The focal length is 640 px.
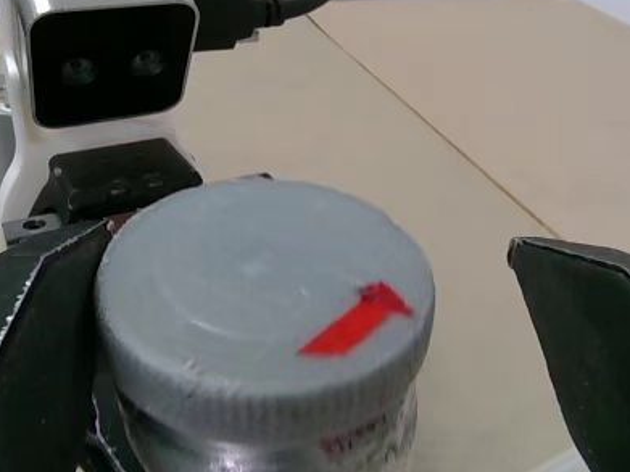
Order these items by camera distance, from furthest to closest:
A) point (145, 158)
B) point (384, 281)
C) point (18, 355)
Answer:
point (145, 158) > point (384, 281) > point (18, 355)

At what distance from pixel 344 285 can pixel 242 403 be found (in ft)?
0.072

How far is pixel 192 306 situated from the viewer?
81mm

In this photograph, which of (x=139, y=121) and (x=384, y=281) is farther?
(x=139, y=121)

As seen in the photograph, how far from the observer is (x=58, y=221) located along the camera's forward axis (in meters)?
0.170

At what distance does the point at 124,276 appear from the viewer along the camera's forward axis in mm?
85

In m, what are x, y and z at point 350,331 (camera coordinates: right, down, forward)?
(0.004, 0.012, 0.080)

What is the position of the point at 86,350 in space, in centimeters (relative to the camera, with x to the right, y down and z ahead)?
(-2.9, 1.4, 7.9)

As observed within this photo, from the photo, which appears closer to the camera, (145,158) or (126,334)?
(126,334)

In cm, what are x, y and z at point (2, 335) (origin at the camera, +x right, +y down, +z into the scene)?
(-3.1, 1.0, 6.2)

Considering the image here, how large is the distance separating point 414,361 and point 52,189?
0.127 meters

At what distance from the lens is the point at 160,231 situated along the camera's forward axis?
93 millimetres

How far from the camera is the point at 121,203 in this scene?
165mm

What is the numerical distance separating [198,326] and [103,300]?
13 mm

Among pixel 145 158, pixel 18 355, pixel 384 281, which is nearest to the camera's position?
pixel 18 355

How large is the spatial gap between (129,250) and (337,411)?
0.119 ft

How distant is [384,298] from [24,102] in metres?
0.118

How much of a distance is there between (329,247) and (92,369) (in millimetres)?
36

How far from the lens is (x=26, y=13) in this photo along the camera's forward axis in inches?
5.44

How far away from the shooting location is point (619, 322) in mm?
79

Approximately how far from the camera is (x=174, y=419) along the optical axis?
0.250ft

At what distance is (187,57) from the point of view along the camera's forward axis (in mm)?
166

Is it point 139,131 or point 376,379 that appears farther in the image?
point 139,131
